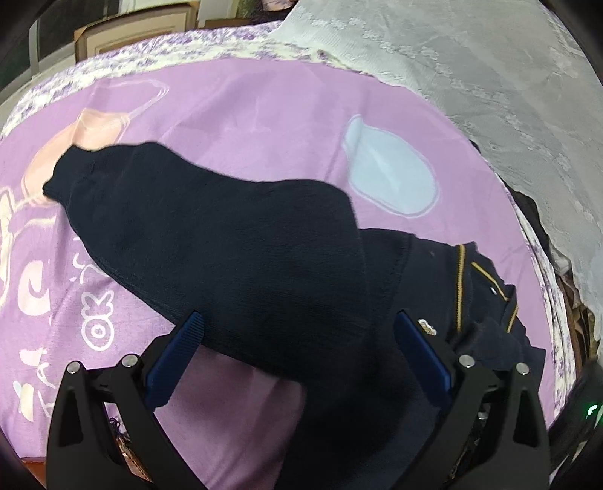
Tell me the distance between the surface at (433, 252) and the surface at (206, 376). Tell me briefly.
The distance of the surface at (433, 252) from the surface at (206, 376) is about 205 mm.

depth check: the surface at (270, 336) beyond the surface at (269, 166)? True or false?
False.

Find the distance between the surface at (171, 160) and the camera. Tell me briefly.
Measured from the camera, the surface at (171, 160) is 162 mm away.

What is the Euclidean distance between the surface at (455, 220) and the surface at (269, 166)? Tell me briefly.
The distance from the surface at (455, 220) to the surface at (269, 166) is 235 mm.

